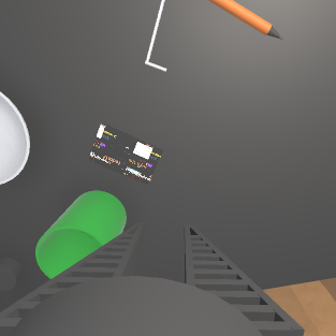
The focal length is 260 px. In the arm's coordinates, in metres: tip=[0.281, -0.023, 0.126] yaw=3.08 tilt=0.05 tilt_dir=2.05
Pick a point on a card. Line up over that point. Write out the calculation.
Card: pixel (125, 154)
Going straight down, the gripper lands at: (170, 157)
Offset right in the image ~ -0.060 m
Offset up in the image ~ 0.003 m
Image right, in the arm's axes = (cos(yaw), sin(yaw)) = (cos(3.08), sin(3.08)) = (-0.998, 0.062)
Image up, in the arm's axes = (-sin(yaw), cos(yaw)) = (-0.062, -0.998)
Move = offset right * image right + offset up * image up = -0.060 * (-0.998, 0.062) + 0.003 * (-0.062, -0.998) = (0.060, -0.007) m
Goal = tip + move = (0.281, -0.023) + (0.060, -0.007) = (0.341, -0.030) m
Distance to move = sqrt(0.060**2 + (-0.007)**2) = 0.060 m
Lined up to begin with (within 0.02 m)? 0.060 >= 0.02, so no
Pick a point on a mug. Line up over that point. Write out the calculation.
Mug: pixel (75, 244)
Going straight down, the gripper lands at: (170, 157)
Offset right in the image ~ -0.128 m
Offset up in the image ~ -0.115 m
Image right, in the arm's axes = (cos(yaw), sin(yaw)) = (cos(3.08), sin(3.08)) = (-0.998, 0.062)
Image up, in the arm's axes = (-sin(yaw), cos(yaw)) = (-0.062, -0.998)
Move = offset right * image right + offset up * image up = -0.128 * (-0.998, 0.062) + (-0.115) * (-0.062, -0.998) = (0.135, 0.107) m
Goal = tip + move = (0.281, -0.023) + (0.135, 0.107) = (0.416, 0.084) m
Distance to move = sqrt(0.135**2 + 0.107**2) = 0.172 m
Lined up to begin with (within 0.02 m)? 0.172 >= 0.02, so no
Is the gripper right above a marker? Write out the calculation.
Marker: pixel (241, 13)
Going straight down, the gripper lands at: (170, 157)
Offset right in the image ~ 0.076 m
Offset up in the image ~ 0.162 m
Image right, in the arm's axes = (cos(yaw), sin(yaw)) = (cos(3.08), sin(3.08)) = (-0.998, 0.062)
Image up, in the arm's axes = (-sin(yaw), cos(yaw)) = (-0.062, -0.998)
Move = offset right * image right + offset up * image up = 0.076 * (-0.998, 0.062) + 0.162 * (-0.062, -0.998) = (-0.086, -0.157) m
Goal = tip + move = (0.281, -0.023) + (-0.086, -0.157) = (0.195, -0.180) m
Distance to move = sqrt((-0.086)**2 + (-0.157)**2) = 0.179 m
Lined up (within 0.02 m)? 0.179 >= 0.02, so no
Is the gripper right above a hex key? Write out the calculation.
Hex key: pixel (154, 35)
Going straight down, the gripper lands at: (170, 157)
Offset right in the image ~ -0.020 m
Offset up in the image ~ 0.140 m
Image right, in the arm's axes = (cos(yaw), sin(yaw)) = (cos(3.08), sin(3.08)) = (-0.998, 0.062)
Image up, in the arm's axes = (-sin(yaw), cos(yaw)) = (-0.062, -0.998)
Move = offset right * image right + offset up * image up = -0.020 * (-0.998, 0.062) + 0.140 * (-0.062, -0.998) = (0.011, -0.141) m
Goal = tip + move = (0.281, -0.023) + (0.011, -0.141) = (0.292, -0.164) m
Distance to move = sqrt(0.011**2 + (-0.141)**2) = 0.141 m
Lined up (within 0.02 m)? 0.141 >= 0.02, so no
